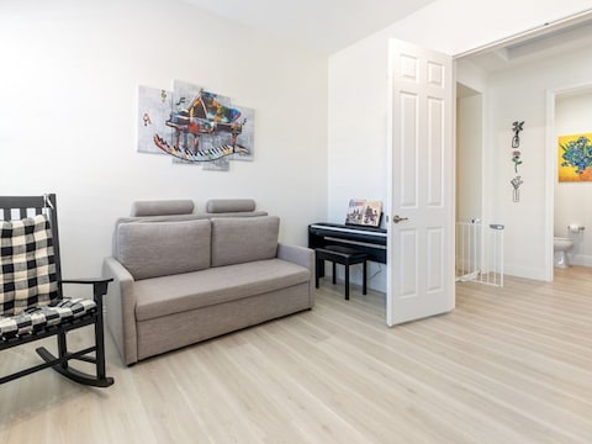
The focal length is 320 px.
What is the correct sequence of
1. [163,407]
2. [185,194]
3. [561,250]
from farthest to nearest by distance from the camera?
1. [561,250]
2. [185,194]
3. [163,407]

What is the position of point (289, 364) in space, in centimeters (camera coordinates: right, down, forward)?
(-4, 94, 217)

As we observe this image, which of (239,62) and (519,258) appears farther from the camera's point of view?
(519,258)

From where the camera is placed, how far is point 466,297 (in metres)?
3.49

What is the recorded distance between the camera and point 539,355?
2245mm

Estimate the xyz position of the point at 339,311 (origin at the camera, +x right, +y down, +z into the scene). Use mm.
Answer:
(426, 864, 3153)

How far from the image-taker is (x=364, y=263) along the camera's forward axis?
3.62 meters

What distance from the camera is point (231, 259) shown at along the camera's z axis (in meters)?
3.17

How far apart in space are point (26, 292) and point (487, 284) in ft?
14.8

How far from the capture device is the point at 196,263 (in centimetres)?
293

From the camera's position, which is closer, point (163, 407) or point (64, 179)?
point (163, 407)

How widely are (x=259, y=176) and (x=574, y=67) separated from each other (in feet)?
13.1

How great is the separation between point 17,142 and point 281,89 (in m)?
2.61

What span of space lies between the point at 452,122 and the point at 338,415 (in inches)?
105

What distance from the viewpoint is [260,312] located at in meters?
2.76

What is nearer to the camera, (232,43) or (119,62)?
(119,62)

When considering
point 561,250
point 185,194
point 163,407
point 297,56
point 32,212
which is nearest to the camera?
point 163,407

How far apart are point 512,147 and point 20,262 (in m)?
5.36

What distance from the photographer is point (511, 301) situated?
3350 millimetres

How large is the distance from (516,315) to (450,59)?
8.00ft

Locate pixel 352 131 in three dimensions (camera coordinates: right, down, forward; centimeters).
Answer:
(71, -115, 402)

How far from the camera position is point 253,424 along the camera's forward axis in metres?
1.62

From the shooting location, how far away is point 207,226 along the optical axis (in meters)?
3.01
